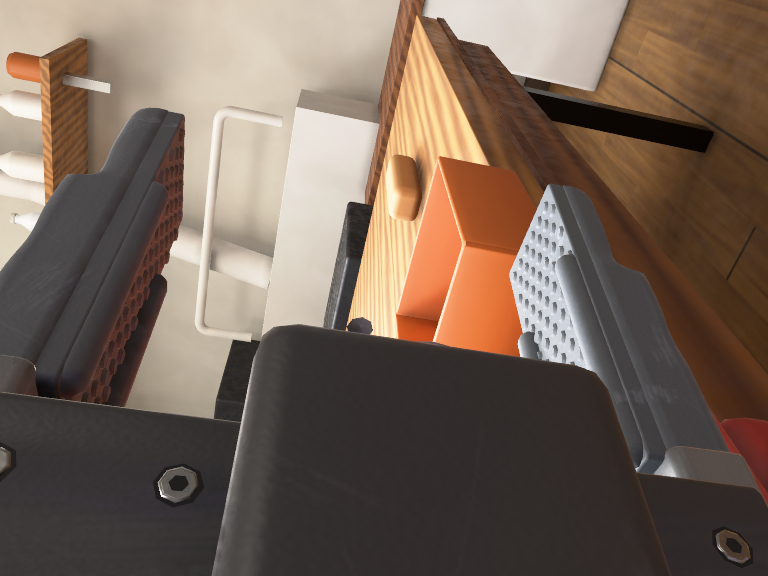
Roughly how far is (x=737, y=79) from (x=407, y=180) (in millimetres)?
980

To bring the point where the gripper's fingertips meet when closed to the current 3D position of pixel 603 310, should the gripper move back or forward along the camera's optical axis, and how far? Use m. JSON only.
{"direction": "back", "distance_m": 0.036}

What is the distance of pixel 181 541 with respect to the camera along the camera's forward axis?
62 millimetres

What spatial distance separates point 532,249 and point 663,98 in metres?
1.996

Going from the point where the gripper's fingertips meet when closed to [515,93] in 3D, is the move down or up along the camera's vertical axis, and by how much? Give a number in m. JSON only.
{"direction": "up", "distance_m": 0.319}

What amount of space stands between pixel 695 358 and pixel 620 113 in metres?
1.261

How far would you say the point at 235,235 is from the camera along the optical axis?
328.0 centimetres

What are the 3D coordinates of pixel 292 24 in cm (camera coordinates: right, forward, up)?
(-38.2, 279.8, 110.0)

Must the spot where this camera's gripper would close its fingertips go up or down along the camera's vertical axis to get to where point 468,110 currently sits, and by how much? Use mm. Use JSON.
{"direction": "up", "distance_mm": 220}

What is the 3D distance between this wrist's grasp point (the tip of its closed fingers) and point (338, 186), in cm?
264.4

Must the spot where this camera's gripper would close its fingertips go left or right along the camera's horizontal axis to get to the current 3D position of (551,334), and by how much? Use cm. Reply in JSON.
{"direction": "right", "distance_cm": 3.9}

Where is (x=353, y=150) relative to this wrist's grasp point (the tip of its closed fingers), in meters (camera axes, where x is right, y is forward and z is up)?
(-0.117, 2.532, 0.531)

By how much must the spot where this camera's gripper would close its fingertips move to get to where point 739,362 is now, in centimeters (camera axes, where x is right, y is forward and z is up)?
(27.1, 34.5, -7.6)

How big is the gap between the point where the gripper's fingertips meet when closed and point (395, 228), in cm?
120.6

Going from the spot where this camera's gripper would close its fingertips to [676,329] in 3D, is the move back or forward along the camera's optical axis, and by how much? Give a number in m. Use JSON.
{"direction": "forward", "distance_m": 0.369}

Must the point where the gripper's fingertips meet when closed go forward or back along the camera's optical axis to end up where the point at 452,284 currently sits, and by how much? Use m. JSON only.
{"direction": "forward", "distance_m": 0.320}

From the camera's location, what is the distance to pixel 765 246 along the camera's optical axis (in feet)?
4.583

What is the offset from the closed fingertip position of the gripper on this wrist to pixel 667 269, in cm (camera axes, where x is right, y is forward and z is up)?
(27.1, 47.1, -0.3)

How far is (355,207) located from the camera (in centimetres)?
245.0

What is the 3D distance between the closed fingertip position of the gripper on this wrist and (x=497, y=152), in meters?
0.639
